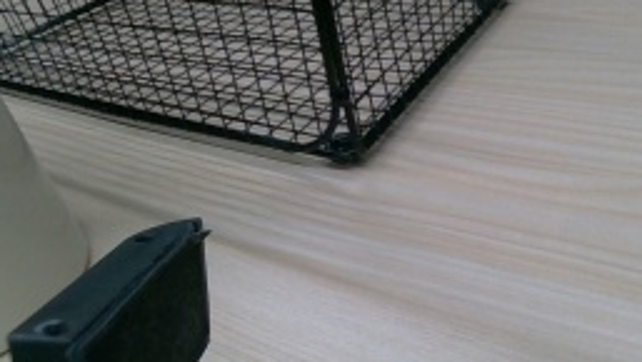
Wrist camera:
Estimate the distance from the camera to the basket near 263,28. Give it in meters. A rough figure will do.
0.38
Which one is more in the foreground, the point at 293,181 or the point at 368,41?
point at 293,181
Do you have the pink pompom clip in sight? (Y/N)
N
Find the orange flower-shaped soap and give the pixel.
orange flower-shaped soap not visible
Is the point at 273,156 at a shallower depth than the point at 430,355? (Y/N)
N
